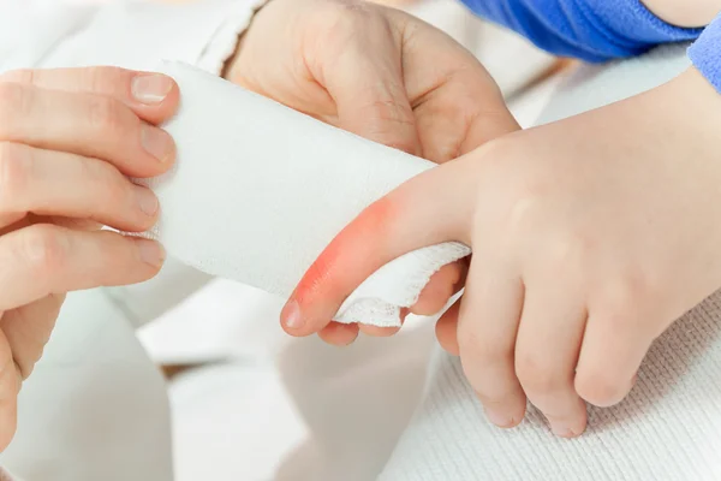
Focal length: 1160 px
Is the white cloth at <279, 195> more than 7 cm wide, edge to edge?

No

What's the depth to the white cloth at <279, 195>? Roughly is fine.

Approximately 32 cm

